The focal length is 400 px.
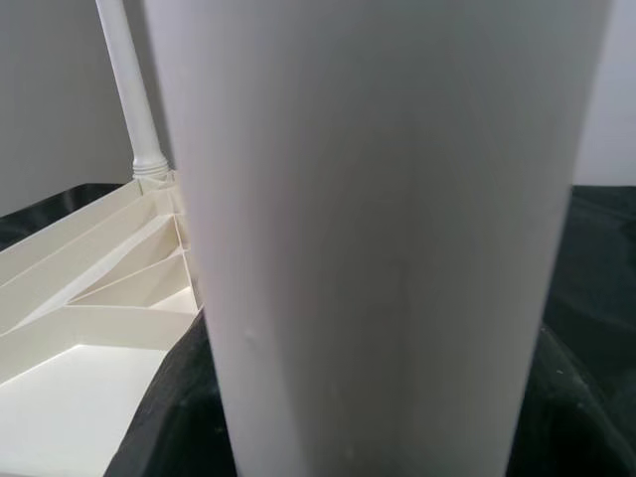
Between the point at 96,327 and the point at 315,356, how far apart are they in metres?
0.29

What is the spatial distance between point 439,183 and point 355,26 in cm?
1.9

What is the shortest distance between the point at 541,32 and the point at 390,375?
46 millimetres

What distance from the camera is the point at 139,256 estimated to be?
360 millimetres

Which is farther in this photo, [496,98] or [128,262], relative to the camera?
[128,262]

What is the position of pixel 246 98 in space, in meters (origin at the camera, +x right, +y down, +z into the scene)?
(-0.008, -0.015, 0.044)

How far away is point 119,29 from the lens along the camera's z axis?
1.569 ft

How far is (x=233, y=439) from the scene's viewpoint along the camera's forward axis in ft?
0.21

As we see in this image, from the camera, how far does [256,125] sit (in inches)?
1.76

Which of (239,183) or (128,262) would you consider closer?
(239,183)

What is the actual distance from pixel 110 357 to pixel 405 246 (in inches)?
11.55

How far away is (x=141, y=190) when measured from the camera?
529mm

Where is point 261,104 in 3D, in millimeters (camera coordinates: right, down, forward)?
(-6, -14, 44)

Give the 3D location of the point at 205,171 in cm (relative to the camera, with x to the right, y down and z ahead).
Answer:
(-1.4, -0.7, 4.9)

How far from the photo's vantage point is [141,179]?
1.747 feet

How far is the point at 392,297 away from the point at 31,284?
0.37m

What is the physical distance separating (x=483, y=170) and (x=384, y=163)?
0.01 m

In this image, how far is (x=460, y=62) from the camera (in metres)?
0.04

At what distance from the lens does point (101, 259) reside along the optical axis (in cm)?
38.9

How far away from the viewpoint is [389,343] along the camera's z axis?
55 mm

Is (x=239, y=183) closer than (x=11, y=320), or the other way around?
(x=239, y=183)
